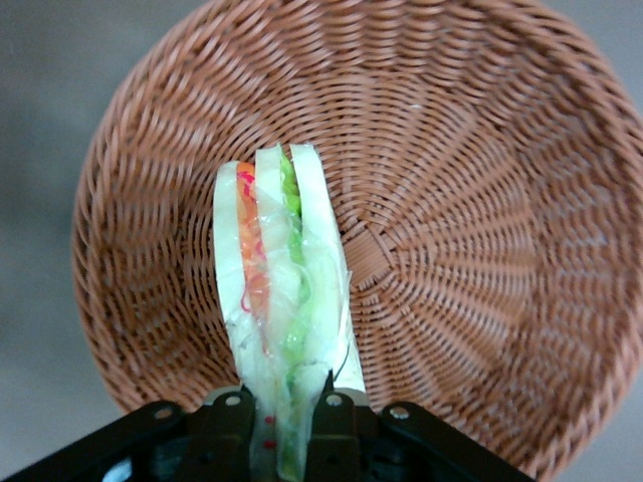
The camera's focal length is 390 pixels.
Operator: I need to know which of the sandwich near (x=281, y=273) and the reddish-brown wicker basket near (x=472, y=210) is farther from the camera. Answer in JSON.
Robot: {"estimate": "reddish-brown wicker basket"}
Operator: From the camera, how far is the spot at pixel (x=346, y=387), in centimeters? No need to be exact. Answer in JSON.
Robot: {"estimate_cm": 14}
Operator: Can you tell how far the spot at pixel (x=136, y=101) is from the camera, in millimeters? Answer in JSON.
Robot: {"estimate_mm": 182}
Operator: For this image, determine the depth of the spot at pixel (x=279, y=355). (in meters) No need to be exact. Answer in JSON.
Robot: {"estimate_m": 0.13}
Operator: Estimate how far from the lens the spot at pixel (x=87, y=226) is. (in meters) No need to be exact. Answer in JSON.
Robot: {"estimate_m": 0.19}
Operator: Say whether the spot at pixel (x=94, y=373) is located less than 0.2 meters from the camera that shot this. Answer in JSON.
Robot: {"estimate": false}
